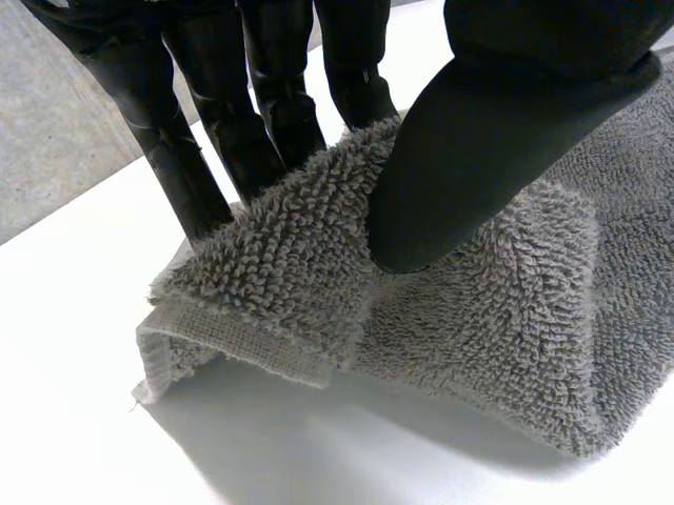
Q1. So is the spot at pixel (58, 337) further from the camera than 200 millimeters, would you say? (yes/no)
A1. yes

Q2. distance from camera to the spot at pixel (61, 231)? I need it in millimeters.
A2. approx. 518 millimeters

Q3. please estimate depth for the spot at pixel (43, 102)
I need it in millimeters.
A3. approx. 577 millimeters

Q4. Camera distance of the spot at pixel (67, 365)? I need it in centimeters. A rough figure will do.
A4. approx. 32 centimeters

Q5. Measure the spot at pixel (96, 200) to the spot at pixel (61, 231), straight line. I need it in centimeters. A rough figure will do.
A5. approx. 7 centimeters

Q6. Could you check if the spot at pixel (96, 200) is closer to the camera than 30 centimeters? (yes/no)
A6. no

